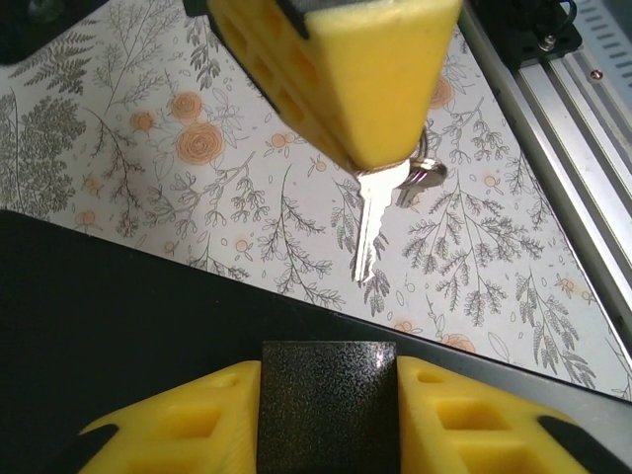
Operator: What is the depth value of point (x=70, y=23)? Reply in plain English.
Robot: From where the picture was taken, point (x=70, y=23) is about 0.110 metres away.
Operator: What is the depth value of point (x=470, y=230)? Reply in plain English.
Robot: From where the picture was taken, point (x=470, y=230) is about 0.294 metres away.
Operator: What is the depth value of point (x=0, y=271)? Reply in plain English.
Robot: From where the picture was taken, point (x=0, y=271) is about 0.118 metres away.
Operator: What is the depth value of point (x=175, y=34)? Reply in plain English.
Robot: From where the picture was taken, point (x=175, y=34) is about 0.355 metres away.
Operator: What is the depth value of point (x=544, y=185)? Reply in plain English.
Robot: From where the picture was taken, point (x=544, y=185) is about 0.310 metres away.
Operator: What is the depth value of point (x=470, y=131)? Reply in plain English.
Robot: From where the picture was taken, point (x=470, y=131) is about 0.321 metres away.
